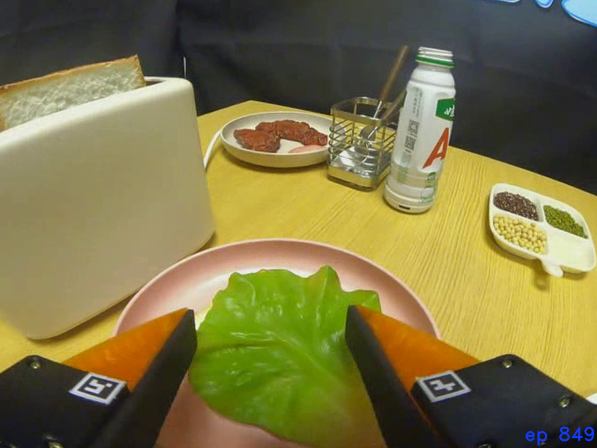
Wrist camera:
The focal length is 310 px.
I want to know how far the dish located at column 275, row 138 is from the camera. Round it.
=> 47 centimeters
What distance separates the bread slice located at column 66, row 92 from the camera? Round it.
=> 13 centimeters
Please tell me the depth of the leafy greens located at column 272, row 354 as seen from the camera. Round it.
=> 14 centimeters
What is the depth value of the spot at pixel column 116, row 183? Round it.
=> 16 centimeters
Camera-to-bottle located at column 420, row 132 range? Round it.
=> 27 centimeters
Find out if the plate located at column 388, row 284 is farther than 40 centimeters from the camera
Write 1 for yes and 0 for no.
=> 0
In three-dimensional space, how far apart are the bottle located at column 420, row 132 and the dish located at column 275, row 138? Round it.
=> 26 centimeters
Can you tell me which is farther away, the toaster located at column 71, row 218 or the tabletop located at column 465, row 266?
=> The tabletop
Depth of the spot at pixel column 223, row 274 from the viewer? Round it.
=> 24 centimeters
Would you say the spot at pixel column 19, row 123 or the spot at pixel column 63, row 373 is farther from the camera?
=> The spot at pixel column 19, row 123
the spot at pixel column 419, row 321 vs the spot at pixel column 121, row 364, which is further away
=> The spot at pixel column 419, row 321
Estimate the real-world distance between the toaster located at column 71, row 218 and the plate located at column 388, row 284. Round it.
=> 21 centimeters
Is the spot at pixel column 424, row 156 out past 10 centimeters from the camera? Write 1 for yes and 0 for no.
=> 1
